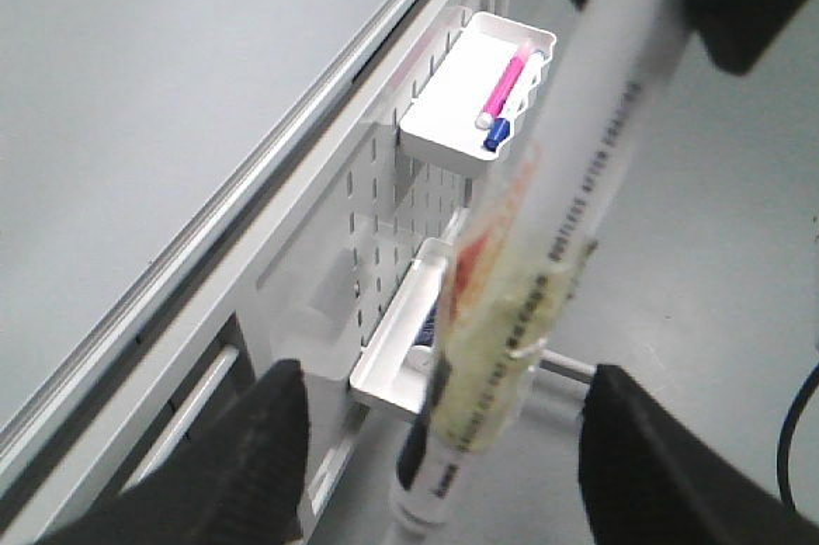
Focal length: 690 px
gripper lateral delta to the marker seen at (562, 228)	0.7 in to the right
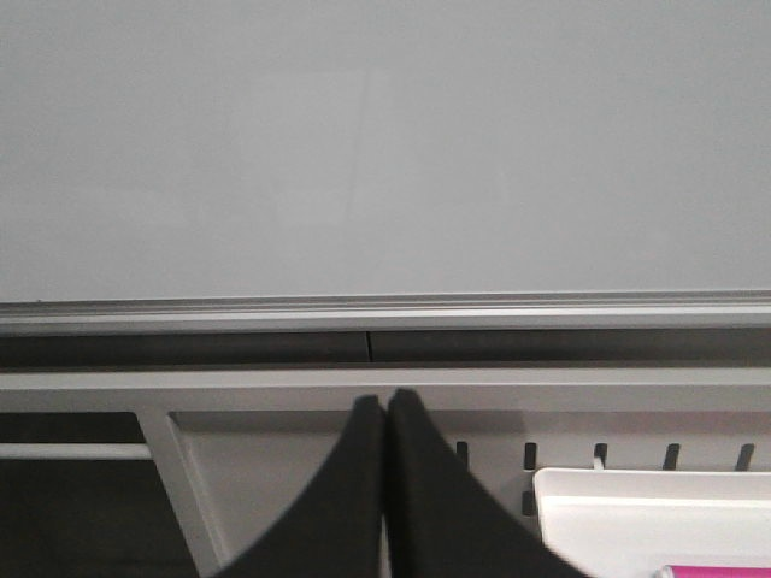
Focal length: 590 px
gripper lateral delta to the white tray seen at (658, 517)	6.3 in to the right
